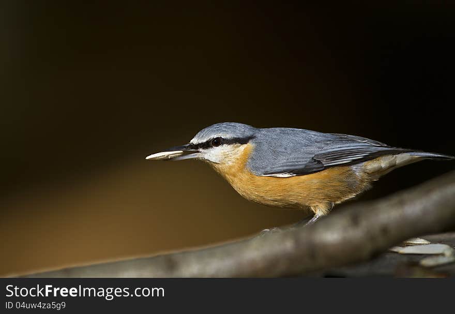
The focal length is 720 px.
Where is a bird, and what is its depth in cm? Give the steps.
Location: (294, 163)
Edges: (146, 157), (450, 159)
Size in the image = sqrt((450 - 146)**2 + (159 - 157)**2) = 304 px
Real size ~ 14.4 cm
Depth = focal length * real size / size in the image = 720 * 14.4 / 304 = 34.1 cm
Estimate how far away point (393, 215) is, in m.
0.230
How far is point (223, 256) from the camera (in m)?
0.238
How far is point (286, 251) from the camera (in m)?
0.234
